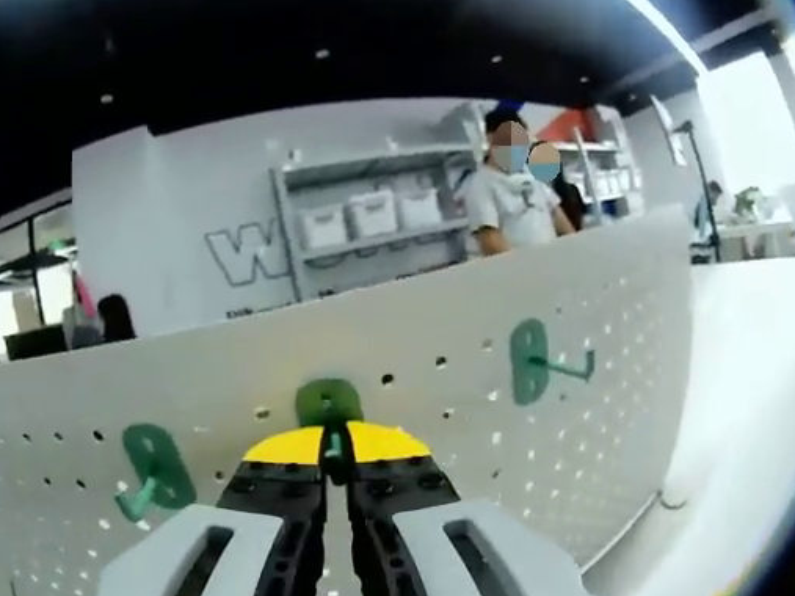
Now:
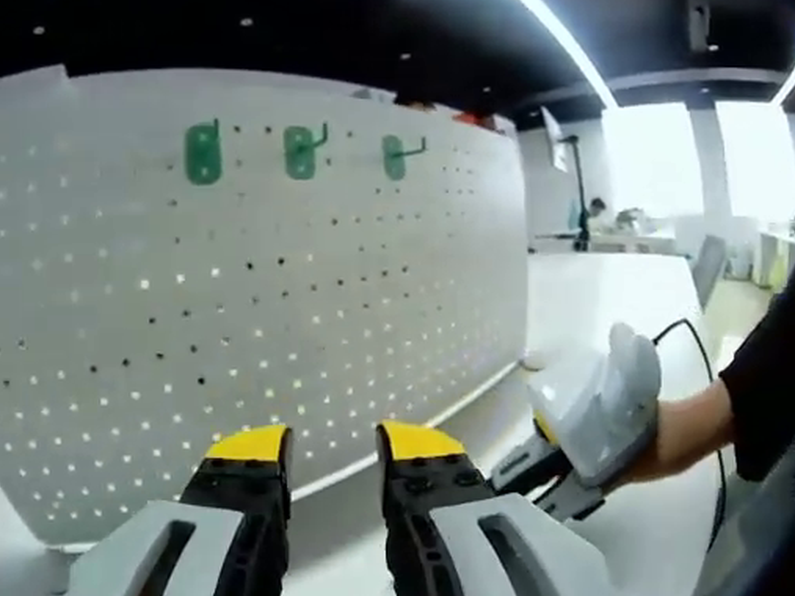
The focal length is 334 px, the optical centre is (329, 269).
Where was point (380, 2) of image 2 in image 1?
[453, 5]
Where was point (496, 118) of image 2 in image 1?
[599, 108]
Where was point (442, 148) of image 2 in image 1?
[608, 290]
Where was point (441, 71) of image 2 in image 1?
[535, 68]
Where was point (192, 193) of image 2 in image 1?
[164, 518]
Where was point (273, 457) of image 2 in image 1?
on the gripper
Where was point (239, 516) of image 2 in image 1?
on the gripper
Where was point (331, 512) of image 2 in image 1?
out of view
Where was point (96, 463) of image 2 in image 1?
out of view
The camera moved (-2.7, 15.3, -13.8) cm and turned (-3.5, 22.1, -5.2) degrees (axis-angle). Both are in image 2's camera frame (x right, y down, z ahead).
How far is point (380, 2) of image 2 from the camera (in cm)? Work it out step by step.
Match in image 1: (453, 5)
Lens distortion: too large to triangulate
Estimated depth: about 193.0 cm
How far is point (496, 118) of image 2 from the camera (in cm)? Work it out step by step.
Match in image 1: (599, 108)
Lens distortion: too large to triangulate
Estimated depth: about 405.5 cm
